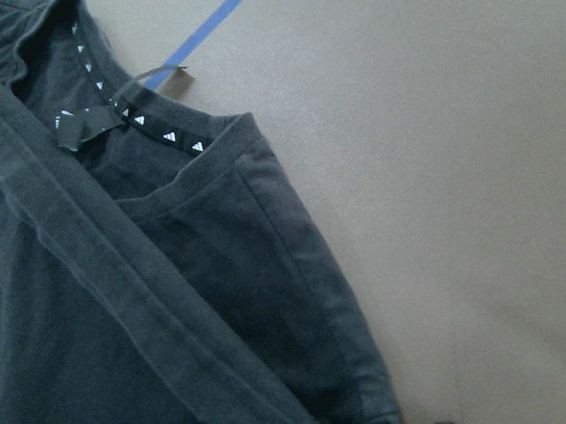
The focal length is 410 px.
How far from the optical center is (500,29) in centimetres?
19.4

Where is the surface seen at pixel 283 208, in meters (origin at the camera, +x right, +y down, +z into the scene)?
(0.000, -0.001, 0.185)

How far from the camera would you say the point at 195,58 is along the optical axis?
9.56 inches

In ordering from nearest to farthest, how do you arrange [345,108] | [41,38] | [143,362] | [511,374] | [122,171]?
[511,374], [143,362], [345,108], [122,171], [41,38]

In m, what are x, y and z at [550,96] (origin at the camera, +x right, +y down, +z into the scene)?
(0.115, -0.050, 0.177)

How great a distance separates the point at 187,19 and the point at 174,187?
12.0 centimetres

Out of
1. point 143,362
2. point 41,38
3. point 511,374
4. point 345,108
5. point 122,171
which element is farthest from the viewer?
point 41,38

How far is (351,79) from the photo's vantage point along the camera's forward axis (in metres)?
0.21

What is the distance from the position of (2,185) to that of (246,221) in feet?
0.50

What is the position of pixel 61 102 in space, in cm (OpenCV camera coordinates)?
(-14.3, -6.9, 26.2)

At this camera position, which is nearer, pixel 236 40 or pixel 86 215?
pixel 86 215

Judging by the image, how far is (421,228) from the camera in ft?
0.57

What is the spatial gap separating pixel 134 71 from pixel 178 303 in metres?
0.15

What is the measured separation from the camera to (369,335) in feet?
0.53

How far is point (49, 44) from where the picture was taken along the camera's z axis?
11.07 inches

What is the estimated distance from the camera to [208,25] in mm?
250

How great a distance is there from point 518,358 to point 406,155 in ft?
0.30

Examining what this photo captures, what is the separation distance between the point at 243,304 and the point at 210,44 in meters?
0.16

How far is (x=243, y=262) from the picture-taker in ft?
0.60

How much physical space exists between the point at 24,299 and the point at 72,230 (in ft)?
0.14

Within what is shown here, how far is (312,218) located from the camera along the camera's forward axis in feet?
0.62

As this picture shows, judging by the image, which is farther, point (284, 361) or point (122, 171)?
point (122, 171)
